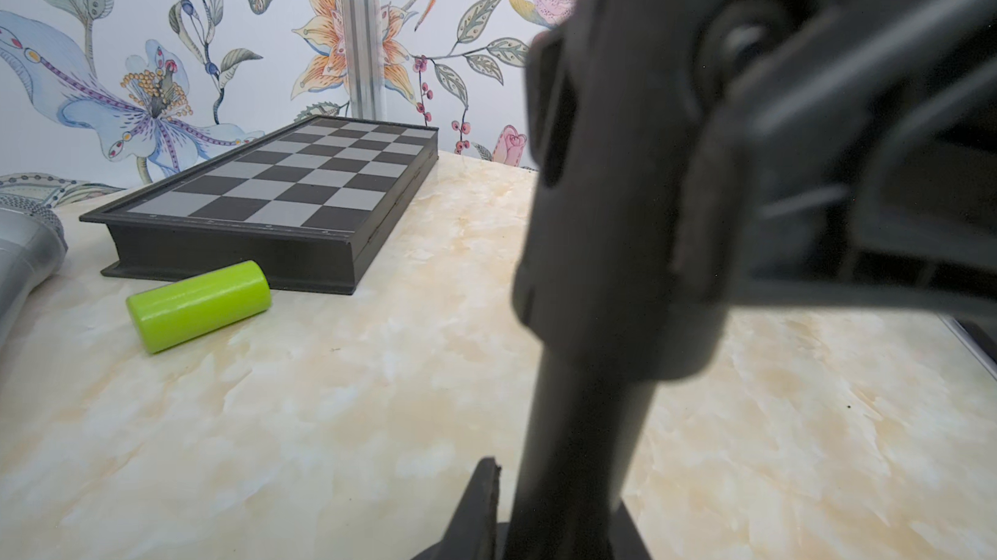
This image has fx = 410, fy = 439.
[request] Starting from the middle of the photo, should the arm slide right or left to touch the closed chessboard case located at 293,191?
[reply] Left
[request] Scanning the photo from its left edge to its right, does the centre come after or before the closed chessboard case located at 293,191?
[reply] After
